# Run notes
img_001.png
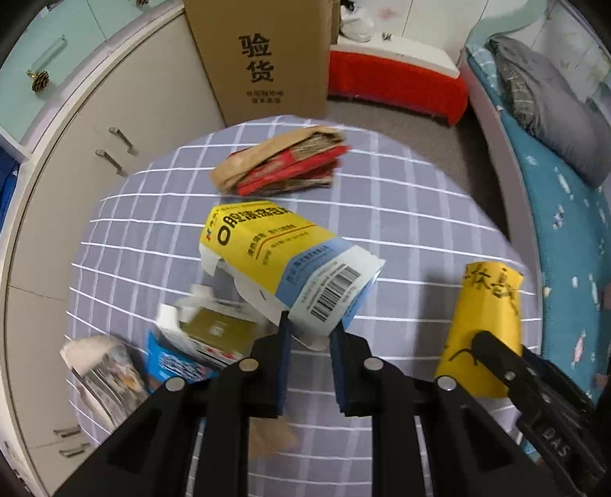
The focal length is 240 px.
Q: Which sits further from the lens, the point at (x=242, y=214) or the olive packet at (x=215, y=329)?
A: the olive packet at (x=215, y=329)
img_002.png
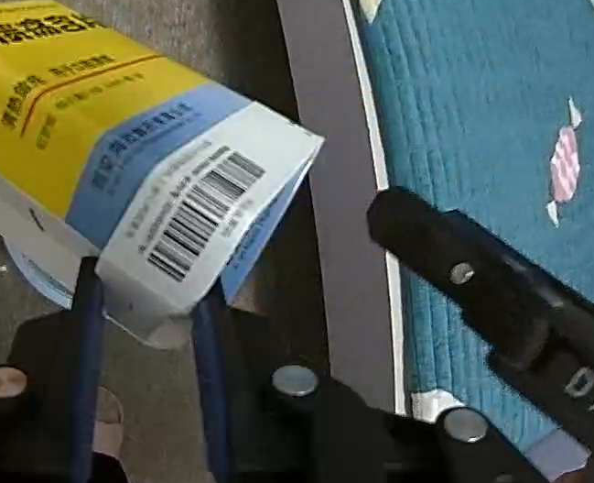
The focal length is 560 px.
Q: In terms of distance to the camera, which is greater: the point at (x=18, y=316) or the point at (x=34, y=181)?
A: the point at (x=18, y=316)
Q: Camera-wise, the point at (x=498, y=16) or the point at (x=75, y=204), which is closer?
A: the point at (x=75, y=204)
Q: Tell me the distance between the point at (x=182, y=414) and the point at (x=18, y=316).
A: roughly 12.4 inches
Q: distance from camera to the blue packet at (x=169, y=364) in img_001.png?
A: roughly 6.1 inches
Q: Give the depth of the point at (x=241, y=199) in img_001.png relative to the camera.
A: roughly 8.9 inches
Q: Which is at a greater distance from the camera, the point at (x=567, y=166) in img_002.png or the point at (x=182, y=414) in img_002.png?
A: the point at (x=182, y=414) in img_002.png
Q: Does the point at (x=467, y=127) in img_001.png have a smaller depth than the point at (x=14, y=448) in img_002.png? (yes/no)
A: no
